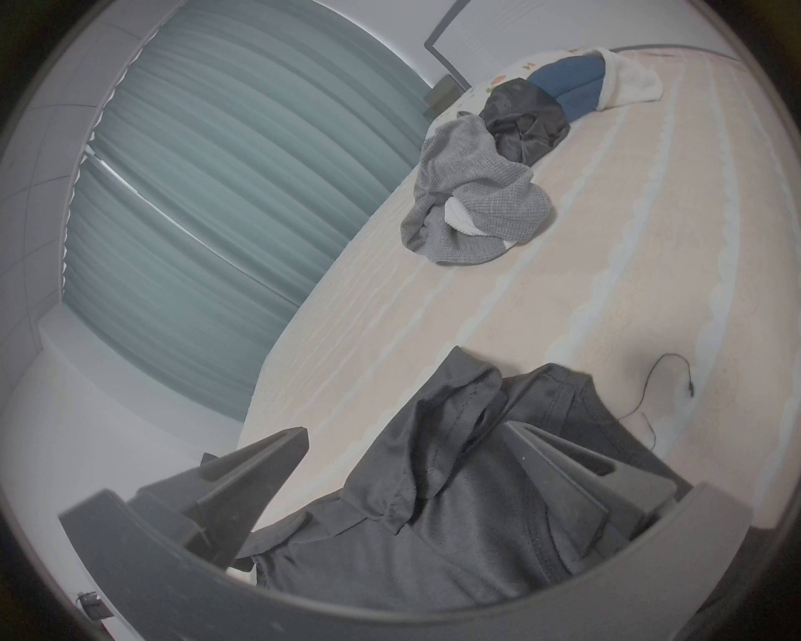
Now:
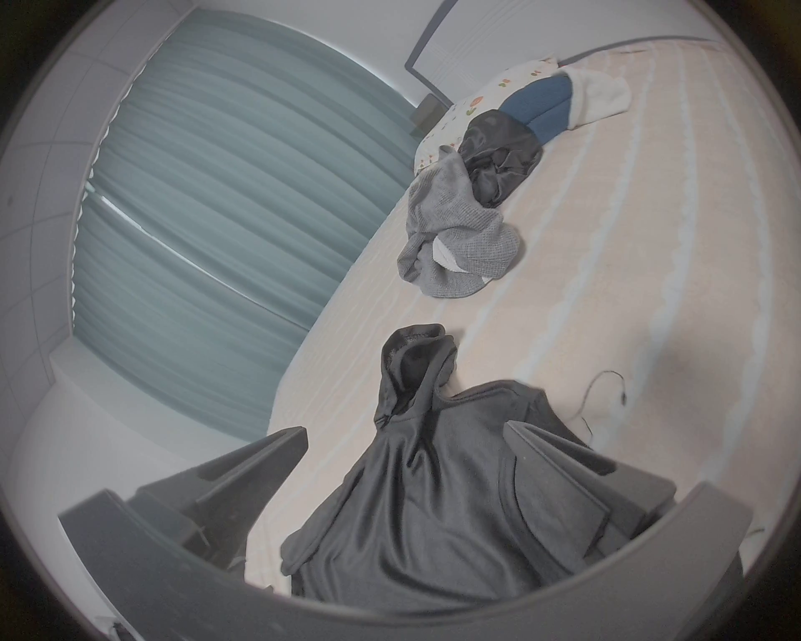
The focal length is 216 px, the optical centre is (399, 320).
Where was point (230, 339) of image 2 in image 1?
[218, 311]
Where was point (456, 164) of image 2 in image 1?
[478, 121]
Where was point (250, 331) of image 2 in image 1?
[240, 305]
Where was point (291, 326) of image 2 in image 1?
[282, 301]
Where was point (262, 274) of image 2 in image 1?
[255, 245]
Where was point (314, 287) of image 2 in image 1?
[308, 262]
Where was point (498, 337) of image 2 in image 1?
[525, 308]
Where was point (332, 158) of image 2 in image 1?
[339, 130]
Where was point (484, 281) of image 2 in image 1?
[506, 245]
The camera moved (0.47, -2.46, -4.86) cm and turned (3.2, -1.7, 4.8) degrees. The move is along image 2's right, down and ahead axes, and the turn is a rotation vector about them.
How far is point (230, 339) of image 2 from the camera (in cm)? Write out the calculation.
Match in image 1: (218, 311)
Lens distortion: too large to triangulate
Depth by eye ≈ 139.9 cm
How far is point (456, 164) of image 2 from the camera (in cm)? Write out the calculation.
Match in image 1: (478, 121)
Lens distortion: too large to triangulate
Depth by eye ≈ 26.3 cm
